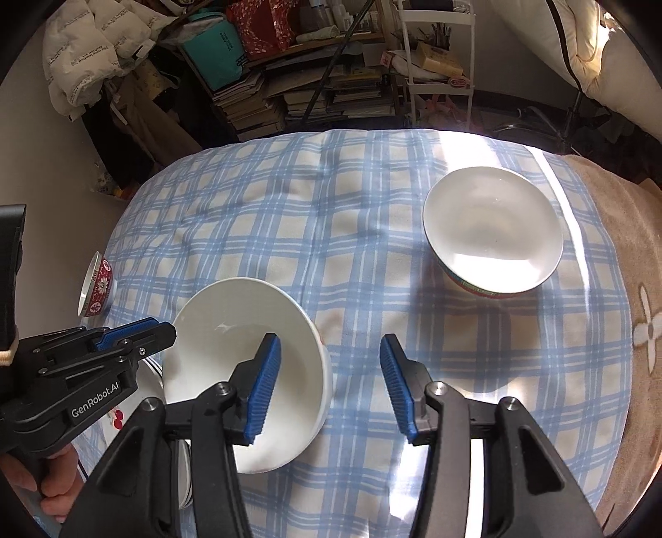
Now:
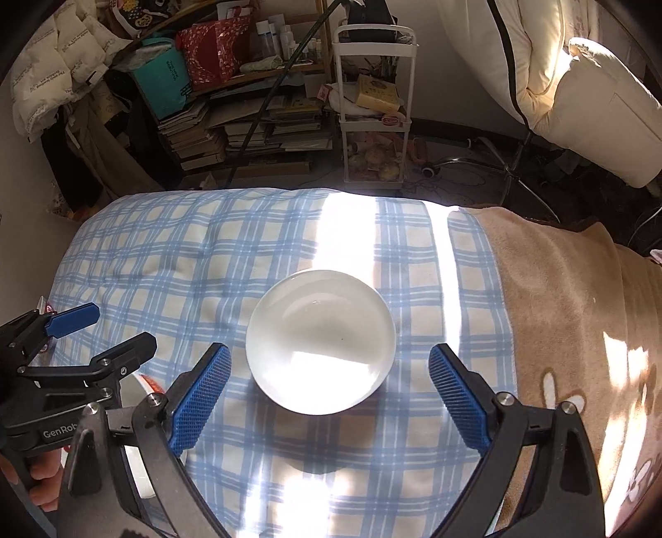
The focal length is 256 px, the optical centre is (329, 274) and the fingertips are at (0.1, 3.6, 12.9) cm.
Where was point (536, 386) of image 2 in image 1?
[637, 297]
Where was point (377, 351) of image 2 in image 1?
[537, 245]
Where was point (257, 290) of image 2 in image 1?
[404, 197]
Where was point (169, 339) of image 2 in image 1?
[290, 261]
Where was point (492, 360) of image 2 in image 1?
[607, 267]
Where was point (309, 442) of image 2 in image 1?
[479, 354]
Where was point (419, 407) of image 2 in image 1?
[569, 303]
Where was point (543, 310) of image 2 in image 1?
[628, 234]
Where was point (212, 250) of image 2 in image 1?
[334, 170]
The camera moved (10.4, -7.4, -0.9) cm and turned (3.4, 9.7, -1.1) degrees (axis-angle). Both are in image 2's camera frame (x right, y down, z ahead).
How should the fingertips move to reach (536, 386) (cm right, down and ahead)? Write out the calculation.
In image 1: (637, 297)
Lens distortion: too large to triangulate
Depth by eye ≈ 17.4 cm
Right of the camera ≈ 20.7 cm
Down from the camera ≈ 11.2 cm
From the fingertips = (right, down, depth) - fingertips = (20.7, 11.2, 17.4) - (0.1, 3.6, 12.9) = (20.6, 7.6, 4.5) cm
Between the fingers? no
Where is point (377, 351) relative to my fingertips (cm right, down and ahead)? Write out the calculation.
In image 1: (537, 245)
Lens distortion: too large to triangulate
Depth by eye ≈ 20.0 cm
Right of the camera ≈ 3.9 cm
Down from the camera ≈ 6.3 cm
From the fingertips = (right, down, depth) - fingertips = (3.9, 6.3, 20.0) - (0.1, 3.6, 12.9) = (3.8, 2.7, 7.1) cm
Between the fingers? no
